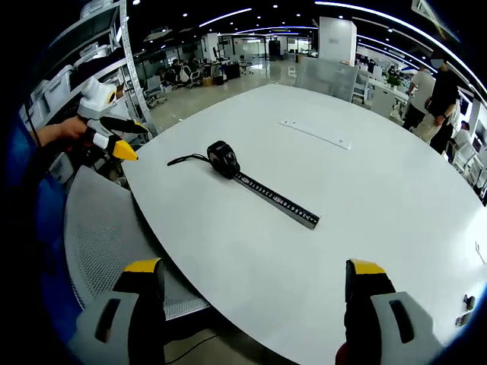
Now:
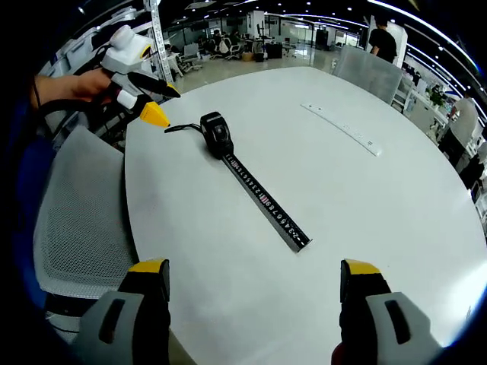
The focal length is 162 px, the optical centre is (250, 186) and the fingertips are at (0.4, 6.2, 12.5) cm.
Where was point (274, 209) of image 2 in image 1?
[287, 204]
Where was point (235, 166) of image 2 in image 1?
[246, 182]
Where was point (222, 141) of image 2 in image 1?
[231, 164]
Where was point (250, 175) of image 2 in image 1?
[261, 185]
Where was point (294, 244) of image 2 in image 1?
[310, 223]
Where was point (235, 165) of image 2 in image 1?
[246, 180]
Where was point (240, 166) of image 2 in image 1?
[251, 180]
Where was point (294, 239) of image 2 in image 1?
[309, 220]
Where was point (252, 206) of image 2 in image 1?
[269, 207]
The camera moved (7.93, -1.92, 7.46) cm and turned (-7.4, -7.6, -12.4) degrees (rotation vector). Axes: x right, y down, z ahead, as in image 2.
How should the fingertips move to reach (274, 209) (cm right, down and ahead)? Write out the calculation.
Match in image 1: (287, 204)
Lens distortion: small
With the camera's turn undone = (287, 204) rotated by (7.4, 7.6, 12.4) degrees = (307, 194)
Shift in x = 307 − 274 = 33 px
Pixels from centre = 307 − 250 = 57 px
Depth = (focal length × move right − pixels from centre × move ahead) ÷ shift = (162 × 7.93 − 57 × 7.46) ÷ 33 = (1284.66 − 425.22) ÷ 33 = 859.44 ÷ 33 = 26.0 cm
Right of the camera = (x − centre x) × depth ÷ focal length = (274 − 250) × 26.0 ÷ 162 = 3.9 cm
Down from the camera = (y − centre y) × depth ÷ focal length = (209 − 186) × 26.0 ÷ 162 = 3.7 cm
Offset = (right, down, depth) − fingertips = (3.9, 3.7, 26.0) − (0.4, 6.2, 12.5) = (3.5, -2.5, 13.5) cm
Between the fingers? no
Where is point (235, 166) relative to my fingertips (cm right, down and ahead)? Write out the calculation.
Match in image 1: (246, 182)
Lens distortion: small
With the camera's turn undone = (246, 182) rotated by (7.4, 7.6, 12.4) degrees = (271, 162)
Shift in x = 271 − 235 = 36 px
Pixels from centre = 271 − 250 = 21 px
Depth = (focal length × move right − pixels from centre × move ahead) ÷ shift = (162 × 7.93 − 21 × 7.46) ÷ 36 = (1284.66 − 156.66) ÷ 36 = 1128 ÷ 36 = 31.3 cm
Right of the camera = (x − centre x) × depth ÷ focal length = (235 − 250) × 31.3 ÷ 162 = -2.9 cm
Down from the camera = (y − centre y) × depth ÷ focal length = (166 − 186) × 31.3 ÷ 162 = -3.9 cm
Offset = (right, down, depth) − fingertips = (-2.9, -3.9, 31.3) − (0.4, 6.2, 12.5) = (-3.3, -10.1, 18.8) cm
Between the fingers? no
